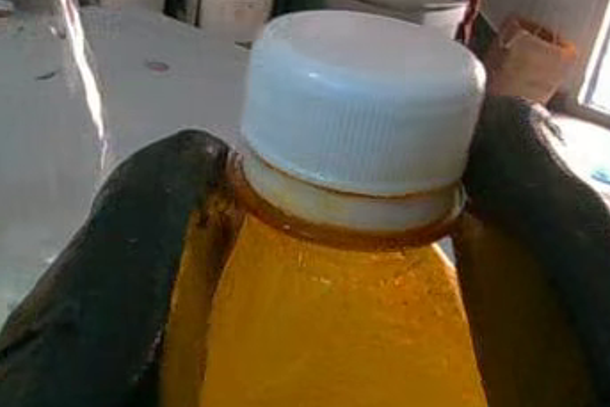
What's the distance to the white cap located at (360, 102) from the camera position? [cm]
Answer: 7.5 cm
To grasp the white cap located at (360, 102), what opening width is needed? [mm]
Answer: 26 mm
